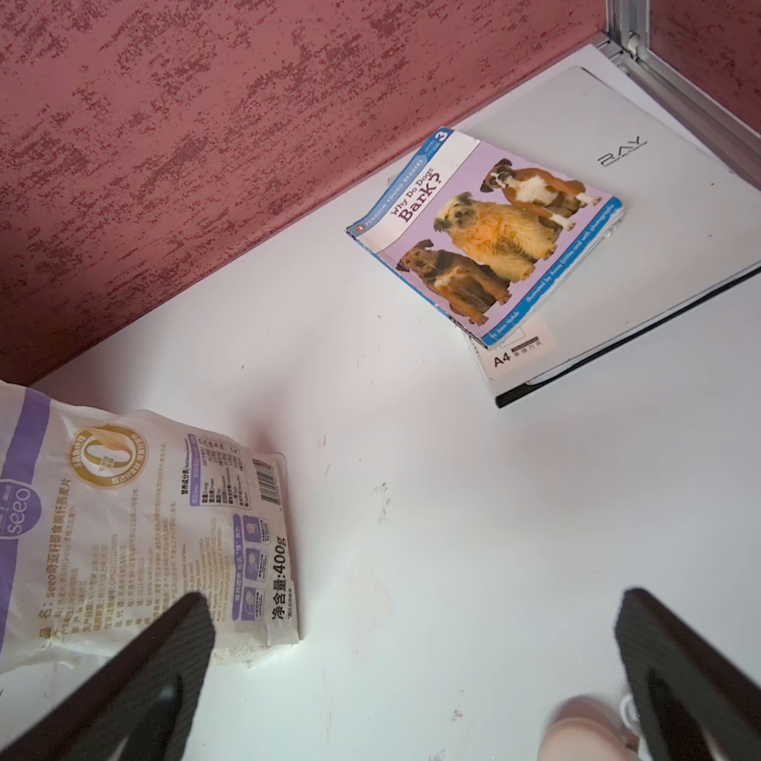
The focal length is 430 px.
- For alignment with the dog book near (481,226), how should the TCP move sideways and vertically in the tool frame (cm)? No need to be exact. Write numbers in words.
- Right by six centimetres and up by three centimetres.
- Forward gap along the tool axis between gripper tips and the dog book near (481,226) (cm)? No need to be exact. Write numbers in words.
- Thirty-four centimetres.
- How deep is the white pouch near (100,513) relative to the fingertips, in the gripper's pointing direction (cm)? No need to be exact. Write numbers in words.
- Thirteen centimetres.
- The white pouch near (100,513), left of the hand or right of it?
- Left.
